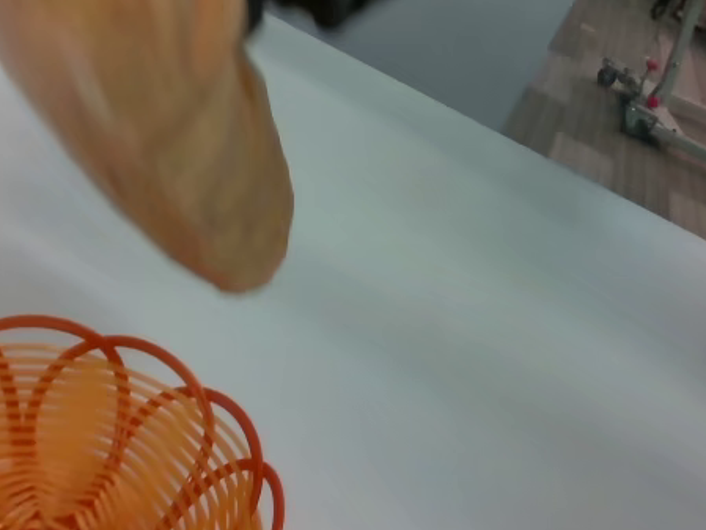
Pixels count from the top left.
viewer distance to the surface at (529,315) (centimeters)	52.5
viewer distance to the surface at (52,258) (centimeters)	38.9
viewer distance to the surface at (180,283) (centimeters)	41.2
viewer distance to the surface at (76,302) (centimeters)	37.2
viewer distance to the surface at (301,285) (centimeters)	45.2
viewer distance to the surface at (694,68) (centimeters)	492.8
